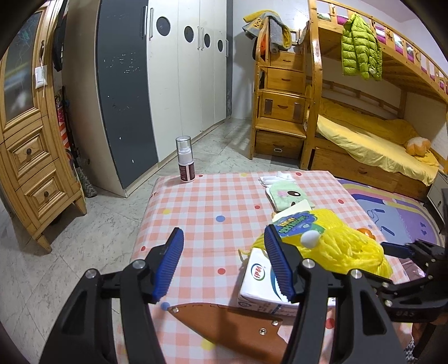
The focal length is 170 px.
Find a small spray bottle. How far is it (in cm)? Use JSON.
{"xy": [185, 160], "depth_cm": 34.3}
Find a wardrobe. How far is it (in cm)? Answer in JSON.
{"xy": [154, 85], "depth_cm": 94.5}
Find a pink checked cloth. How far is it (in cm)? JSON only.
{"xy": [221, 212], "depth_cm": 29.3}
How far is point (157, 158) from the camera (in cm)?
120.7
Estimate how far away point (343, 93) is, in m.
1.782
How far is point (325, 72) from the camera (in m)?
1.733
